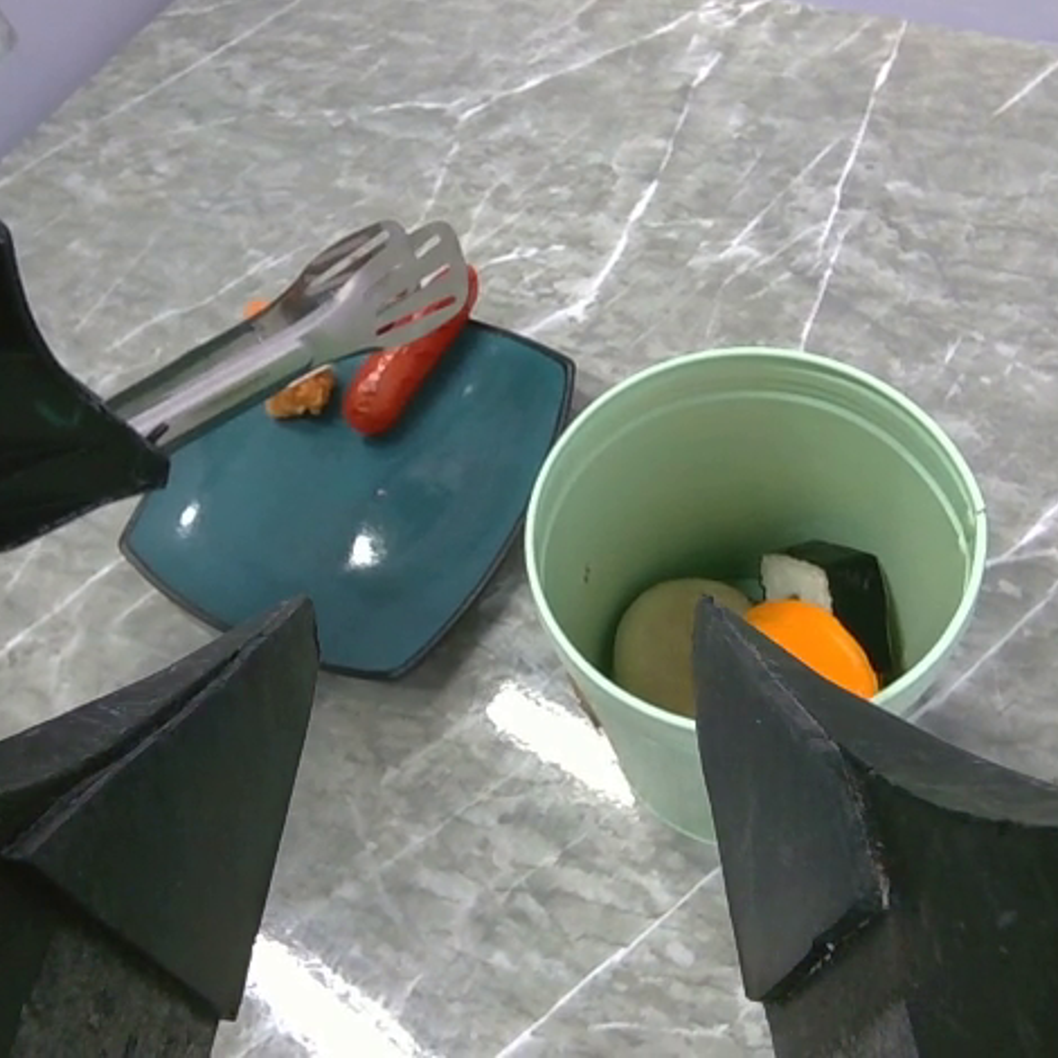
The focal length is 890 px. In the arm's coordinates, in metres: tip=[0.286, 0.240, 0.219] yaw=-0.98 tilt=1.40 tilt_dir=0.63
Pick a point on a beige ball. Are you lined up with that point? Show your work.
Beige ball: pixel (656, 629)
Where the gripper would land if lowered straight down: (647, 840)
Offset right in the picture ≈ 0.012 m
Offset up in the picture ≈ 0.063 m
Picture right, in the arm's axes = (cos(yaw), sin(yaw)) = (cos(-0.98), sin(-0.98)) = (0.557, -0.830)
Picture up, in the arm's axes = (-sin(yaw), cos(yaw)) = (0.830, 0.557)
Move = offset right × picture right + offset up × picture up = 0.012 × (0.557, -0.830) + 0.063 × (0.830, 0.557) = (0.059, 0.025) m
Goal = tip + move = (0.286, 0.240) + (0.059, 0.025) = (0.345, 0.265) m
Length of the move = √(0.059² + 0.025²) = 0.064 m
Lined up (within 0.02 m)? 0.064 ≥ 0.02, so no
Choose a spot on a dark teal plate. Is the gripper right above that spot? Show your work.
Dark teal plate: pixel (395, 527)
Where the gripper would land if lowered straight down: (647, 840)
Offset right in the picture ≈ -0.104 m
Offset up in the picture ≈ 0.135 m
Picture right, in the arm's axes = (cos(yaw), sin(yaw)) = (cos(-0.98), sin(-0.98)) = (0.557, -0.830)
Picture up, in the arm's axes = (-sin(yaw), cos(yaw)) = (0.830, 0.557)
Move = offset right × picture right + offset up × picture up = -0.104 × (0.557, -0.830) + 0.135 × (0.830, 0.557) = (0.054, 0.162) m
Goal = tip + move = (0.286, 0.240) + (0.054, 0.162) = (0.340, 0.402) m
Length of the move = √(0.054² + 0.162²) = 0.171 m
Lined up (within 0.02 m)? 0.171 ≥ 0.02, so no
